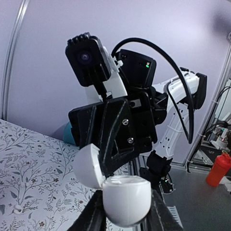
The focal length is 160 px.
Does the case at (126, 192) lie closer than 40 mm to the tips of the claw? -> yes
